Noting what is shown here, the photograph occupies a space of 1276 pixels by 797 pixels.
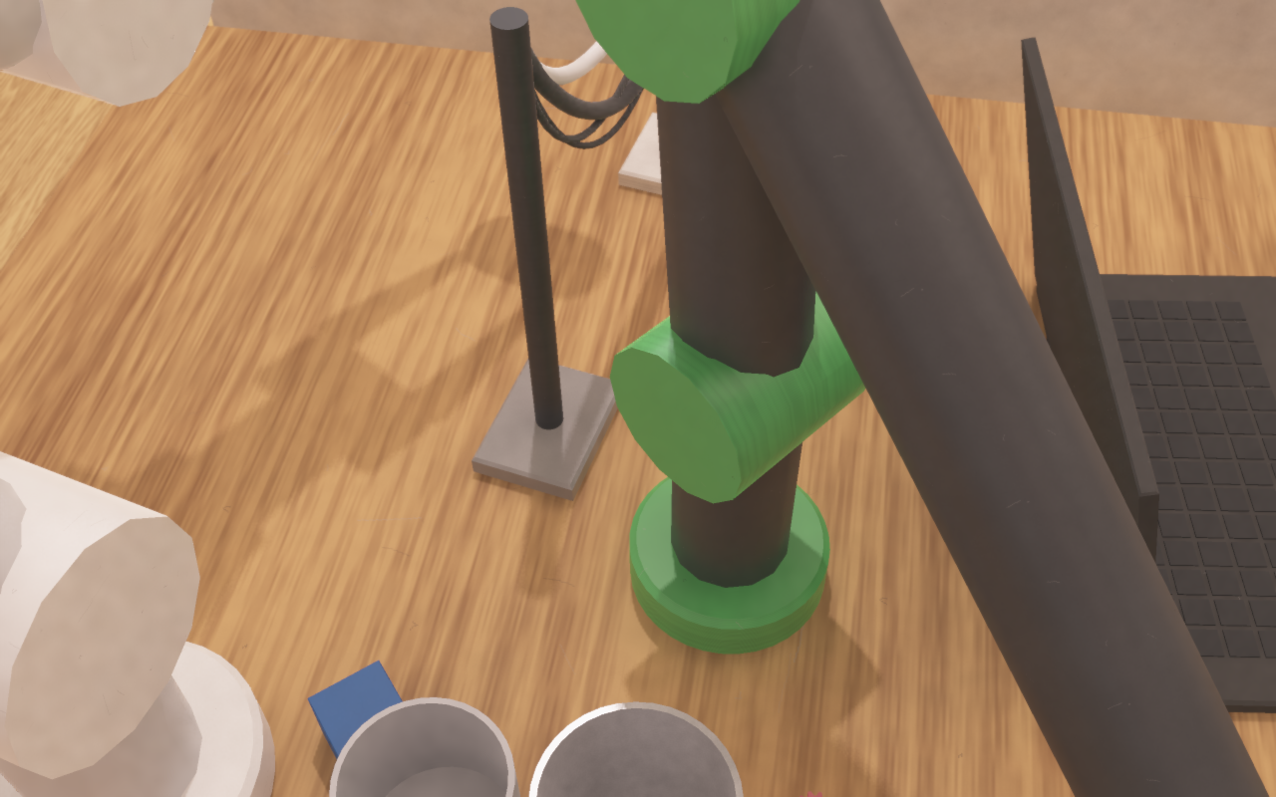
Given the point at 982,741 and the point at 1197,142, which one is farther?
the point at 1197,142

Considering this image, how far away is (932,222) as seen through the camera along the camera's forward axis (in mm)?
439

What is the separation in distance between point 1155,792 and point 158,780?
434mm

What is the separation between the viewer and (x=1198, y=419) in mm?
804

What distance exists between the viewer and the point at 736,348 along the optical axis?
561mm

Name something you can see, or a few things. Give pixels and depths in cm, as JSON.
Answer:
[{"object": "laptop", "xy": [1183, 409], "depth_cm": 81.0}]

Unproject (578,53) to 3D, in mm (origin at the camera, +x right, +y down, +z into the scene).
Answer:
(-53, -306, 1163)

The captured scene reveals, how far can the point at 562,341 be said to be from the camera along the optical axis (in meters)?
0.868

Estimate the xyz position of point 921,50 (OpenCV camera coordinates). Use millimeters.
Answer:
(238, -293, 1101)

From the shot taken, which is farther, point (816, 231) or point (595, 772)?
point (595, 772)

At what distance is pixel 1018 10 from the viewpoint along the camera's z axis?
105.7 cm

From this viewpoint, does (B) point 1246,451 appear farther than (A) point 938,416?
Yes

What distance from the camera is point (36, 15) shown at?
51.0 centimetres

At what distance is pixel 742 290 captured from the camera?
0.535m

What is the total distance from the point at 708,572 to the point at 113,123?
627 mm

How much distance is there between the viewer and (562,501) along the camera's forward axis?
0.786 meters

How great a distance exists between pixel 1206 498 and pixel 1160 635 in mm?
337

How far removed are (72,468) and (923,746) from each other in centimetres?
53.0
